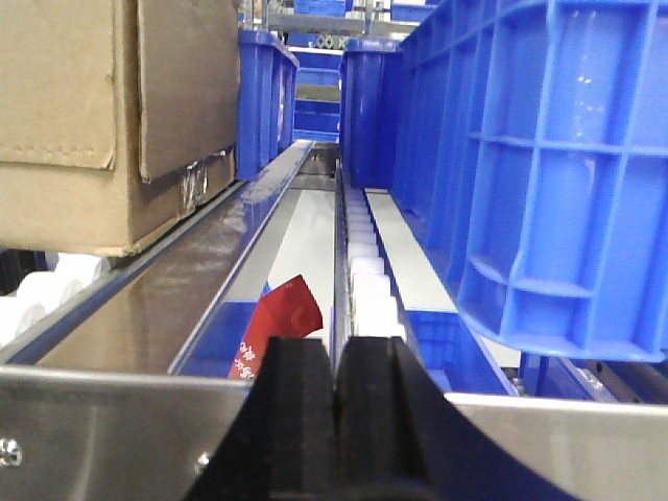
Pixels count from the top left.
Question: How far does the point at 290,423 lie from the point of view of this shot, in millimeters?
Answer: Roughly 80 millimeters.

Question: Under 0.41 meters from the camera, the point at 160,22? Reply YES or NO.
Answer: YES

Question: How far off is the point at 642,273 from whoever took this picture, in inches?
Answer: The point at 642,273 sits about 8.4 inches away.

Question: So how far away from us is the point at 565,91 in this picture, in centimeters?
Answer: The depth is 19.6 centimeters.

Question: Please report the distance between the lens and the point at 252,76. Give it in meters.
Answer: That's 0.567 meters.

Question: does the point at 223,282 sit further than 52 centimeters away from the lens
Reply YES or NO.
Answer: NO

